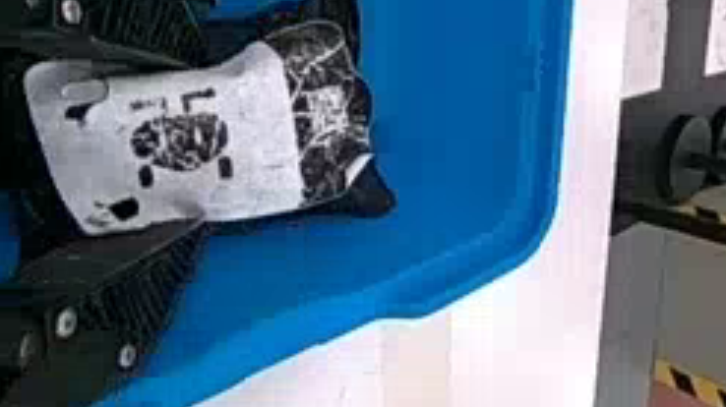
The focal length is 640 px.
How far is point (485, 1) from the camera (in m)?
0.232
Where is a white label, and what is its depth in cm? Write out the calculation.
Position in the image: (172, 151)
Endpoints: (46, 151), (293, 125)
Span in the image = √((293 - 46)² + (151 - 125)²) = 248 px
True span ≈ 6.5 cm
Depth = focal length · true span / span in the image = 640 · 6.5 / 248 = 16.8 cm
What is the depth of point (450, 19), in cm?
24.2
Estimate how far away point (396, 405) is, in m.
0.326
